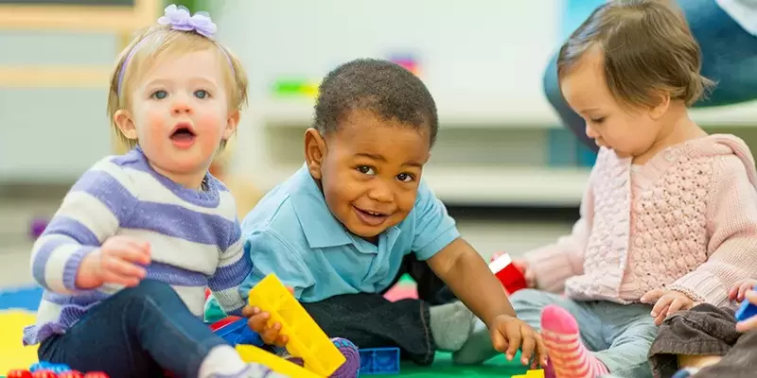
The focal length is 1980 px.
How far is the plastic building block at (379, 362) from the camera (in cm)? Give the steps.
Opposite edges: (360, 361), (400, 360)
Physical size ≈ 4.8 cm
Size in pixels = √((400 − 360)² + (361 − 360)²) = 40 px
Depth = focal length × physical size / size in pixels = 1980 × 4.8 / 40 = 237.6 cm
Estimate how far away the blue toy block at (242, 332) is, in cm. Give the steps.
Opposite edges: (214, 332), (259, 335)
Physical size ≈ 5.1 cm
Size in pixels = √((259 − 214)² + (335 − 332)²) = 45 px
Depth = focal length × physical size / size in pixels = 1980 × 5.1 / 45 = 224.4 cm
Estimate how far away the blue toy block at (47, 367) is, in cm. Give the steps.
Opposite edges: (29, 367), (70, 368)
Physical size ≈ 4.3 cm
Size in pixels = √((70 − 29)² + (368 − 367)²) = 41 px
Depth = focal length × physical size / size in pixels = 1980 × 4.3 / 41 = 207.7 cm
